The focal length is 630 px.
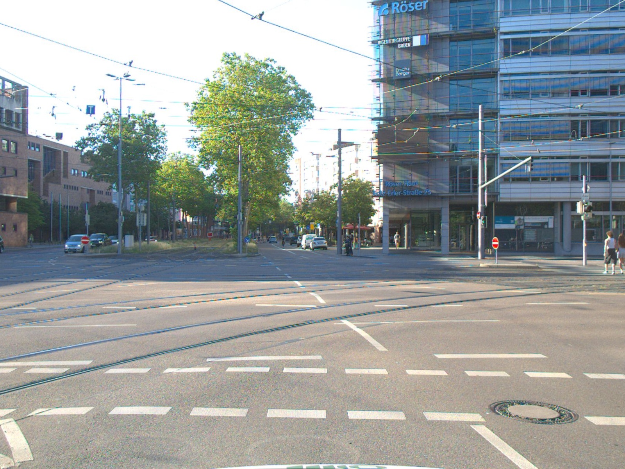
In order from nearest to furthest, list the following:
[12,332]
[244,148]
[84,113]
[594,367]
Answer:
[594,367]
[12,332]
[84,113]
[244,148]

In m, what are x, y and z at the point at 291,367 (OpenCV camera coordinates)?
(-0.25, 1.56, 7.73)

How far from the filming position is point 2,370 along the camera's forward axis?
7457mm

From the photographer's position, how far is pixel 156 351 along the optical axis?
8.68 metres

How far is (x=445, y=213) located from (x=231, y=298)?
40377mm

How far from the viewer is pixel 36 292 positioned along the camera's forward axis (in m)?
18.3

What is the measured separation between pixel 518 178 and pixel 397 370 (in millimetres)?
47475

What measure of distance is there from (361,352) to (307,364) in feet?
3.52

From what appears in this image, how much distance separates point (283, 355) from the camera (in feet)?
27.6

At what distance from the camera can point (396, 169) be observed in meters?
56.0

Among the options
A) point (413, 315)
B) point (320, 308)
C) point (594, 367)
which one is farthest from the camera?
point (320, 308)

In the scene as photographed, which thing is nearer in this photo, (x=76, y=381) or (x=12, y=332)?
(x=76, y=381)

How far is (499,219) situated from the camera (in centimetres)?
5431

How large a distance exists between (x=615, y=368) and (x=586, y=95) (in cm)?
4883

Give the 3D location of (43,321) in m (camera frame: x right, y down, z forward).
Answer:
(-5.09, 1.57, 11.85)

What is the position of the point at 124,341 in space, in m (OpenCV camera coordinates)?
(-2.88, 1.56, 9.60)

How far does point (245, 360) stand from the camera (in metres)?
8.04

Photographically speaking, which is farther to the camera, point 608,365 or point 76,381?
point 608,365

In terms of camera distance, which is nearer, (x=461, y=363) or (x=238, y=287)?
(x=461, y=363)

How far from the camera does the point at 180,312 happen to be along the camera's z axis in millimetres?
13031

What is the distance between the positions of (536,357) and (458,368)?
1439mm

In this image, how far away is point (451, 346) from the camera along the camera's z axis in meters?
9.18

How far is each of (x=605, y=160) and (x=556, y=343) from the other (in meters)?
46.6
